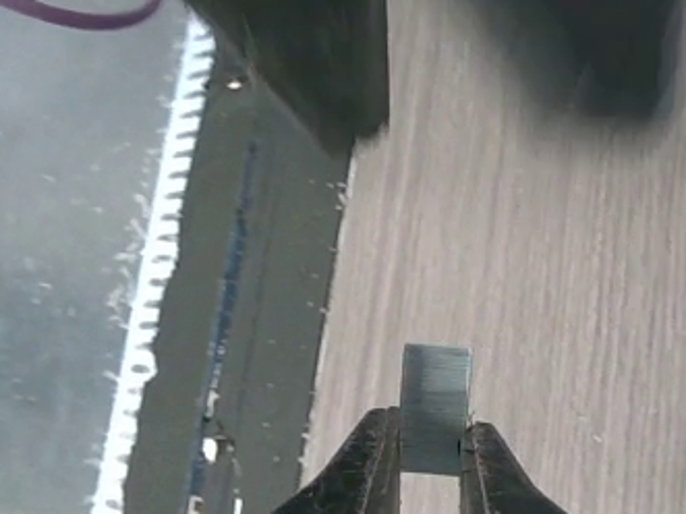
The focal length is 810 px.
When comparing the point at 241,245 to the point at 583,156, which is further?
the point at 241,245

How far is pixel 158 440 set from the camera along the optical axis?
381 mm

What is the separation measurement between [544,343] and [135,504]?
0.701ft

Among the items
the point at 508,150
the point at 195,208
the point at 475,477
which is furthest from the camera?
the point at 195,208

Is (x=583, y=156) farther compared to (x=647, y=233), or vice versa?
(x=583, y=156)

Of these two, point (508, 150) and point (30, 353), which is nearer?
point (508, 150)

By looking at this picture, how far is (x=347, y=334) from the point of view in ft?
1.082

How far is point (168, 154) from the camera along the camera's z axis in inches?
17.20

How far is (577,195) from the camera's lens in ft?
0.922

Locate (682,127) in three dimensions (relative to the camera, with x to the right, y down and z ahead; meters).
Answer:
(0.113, -0.043, 0.263)

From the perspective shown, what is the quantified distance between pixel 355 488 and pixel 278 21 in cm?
7.9

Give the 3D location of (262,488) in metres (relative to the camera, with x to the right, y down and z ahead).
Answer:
(-0.033, 0.096, 0.334)

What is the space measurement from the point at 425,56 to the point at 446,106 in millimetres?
28

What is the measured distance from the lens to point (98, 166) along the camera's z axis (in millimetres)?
474

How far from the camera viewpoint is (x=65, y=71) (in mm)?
528

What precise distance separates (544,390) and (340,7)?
167 millimetres

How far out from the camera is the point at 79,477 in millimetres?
410

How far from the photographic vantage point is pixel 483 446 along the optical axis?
0.399ft

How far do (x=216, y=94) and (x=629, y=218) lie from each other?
23.4 centimetres

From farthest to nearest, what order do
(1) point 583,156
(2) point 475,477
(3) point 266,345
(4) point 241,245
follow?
(4) point 241,245
(3) point 266,345
(1) point 583,156
(2) point 475,477

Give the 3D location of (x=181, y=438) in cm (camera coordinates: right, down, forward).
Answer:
(-7.3, 8.2, 37.2)

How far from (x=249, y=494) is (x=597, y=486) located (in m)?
0.154

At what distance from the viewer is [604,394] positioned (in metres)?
0.253
